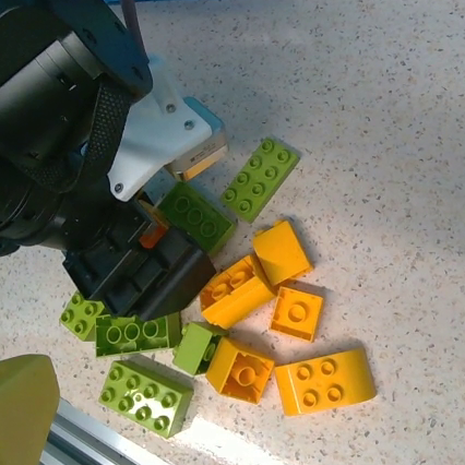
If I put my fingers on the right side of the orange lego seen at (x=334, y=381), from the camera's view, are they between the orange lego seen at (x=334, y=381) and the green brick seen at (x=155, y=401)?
no
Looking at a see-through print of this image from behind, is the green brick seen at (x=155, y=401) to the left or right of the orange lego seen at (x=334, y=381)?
right
